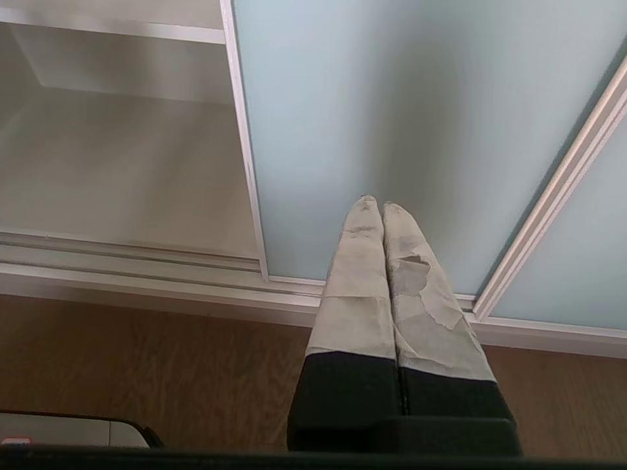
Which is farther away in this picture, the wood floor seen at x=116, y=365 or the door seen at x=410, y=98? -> wood floor
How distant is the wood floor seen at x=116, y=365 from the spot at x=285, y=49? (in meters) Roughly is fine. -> 0.62
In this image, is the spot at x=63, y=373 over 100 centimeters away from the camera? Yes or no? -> No.
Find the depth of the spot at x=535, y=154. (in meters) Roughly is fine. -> 0.47
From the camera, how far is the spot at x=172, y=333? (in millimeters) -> 795
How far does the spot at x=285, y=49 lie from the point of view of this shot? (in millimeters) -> 425
